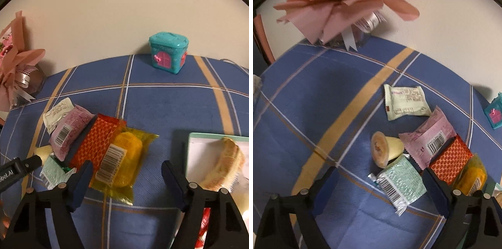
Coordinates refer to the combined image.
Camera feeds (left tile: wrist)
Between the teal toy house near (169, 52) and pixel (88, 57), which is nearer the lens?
The teal toy house near (169, 52).
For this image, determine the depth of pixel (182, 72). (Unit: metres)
About 0.243 metres.
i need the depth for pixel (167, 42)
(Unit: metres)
About 0.187 metres.
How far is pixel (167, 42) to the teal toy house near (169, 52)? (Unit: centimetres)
About 2.3 centimetres.
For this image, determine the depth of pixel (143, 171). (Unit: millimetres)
About 160 millimetres.
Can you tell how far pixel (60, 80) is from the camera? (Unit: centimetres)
About 34.6 centimetres.
